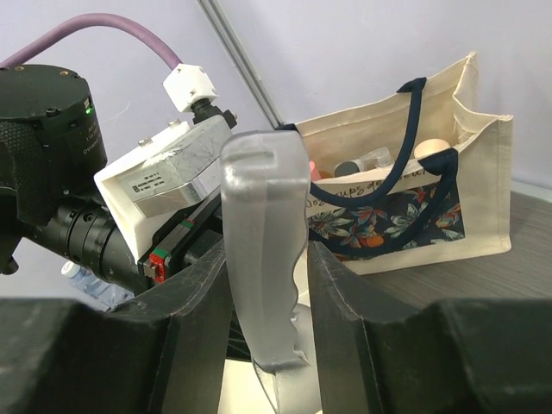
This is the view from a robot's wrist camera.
Prompt: How much greater is the camera distance to the point at (409, 68) than to the point at (460, 68)?
A: 3.4 cm B: 34.0 cm C: 15.8 cm D: 7.3 cm
Response: C

Prompt: How much greater is the camera distance to the point at (366, 27) than to the point at (276, 305)?
A: 42.5 cm B: 4.9 cm C: 10.0 cm D: 20.6 cm
Response: A

Prompt: How much greater is the camera distance to the point at (114, 47) than to the point at (135, 285)?
A: 109.3 cm B: 50.2 cm
Response: B

